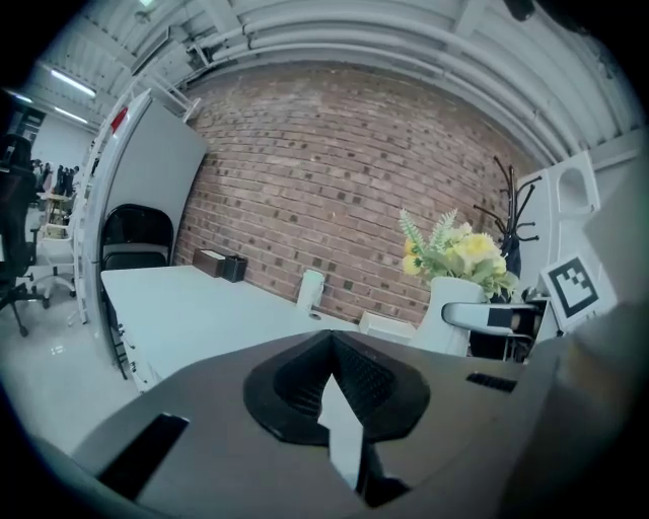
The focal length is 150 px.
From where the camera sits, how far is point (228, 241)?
78.3 cm

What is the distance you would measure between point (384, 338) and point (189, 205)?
4.527ft

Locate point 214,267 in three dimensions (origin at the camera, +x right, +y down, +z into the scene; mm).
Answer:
(-547, 45, 655)

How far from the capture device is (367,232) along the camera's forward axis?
70.8 cm

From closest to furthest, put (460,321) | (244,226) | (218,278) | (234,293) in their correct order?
1. (460,321)
2. (234,293)
3. (218,278)
4. (244,226)

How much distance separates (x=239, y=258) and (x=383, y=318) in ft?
2.56

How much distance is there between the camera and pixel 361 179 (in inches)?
27.65

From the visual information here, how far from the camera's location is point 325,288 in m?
0.74

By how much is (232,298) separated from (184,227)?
29.45 inches

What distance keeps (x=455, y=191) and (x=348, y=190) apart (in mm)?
604

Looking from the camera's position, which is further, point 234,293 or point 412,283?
point 412,283

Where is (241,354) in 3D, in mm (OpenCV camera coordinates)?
(-45, 51, 68)

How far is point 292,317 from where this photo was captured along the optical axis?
58.9cm

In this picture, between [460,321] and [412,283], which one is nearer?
[460,321]

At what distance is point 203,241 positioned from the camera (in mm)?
804

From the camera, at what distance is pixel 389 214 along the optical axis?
694 mm

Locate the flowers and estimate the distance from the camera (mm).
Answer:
[457, 253], 169 mm

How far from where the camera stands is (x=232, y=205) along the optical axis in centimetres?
77.6
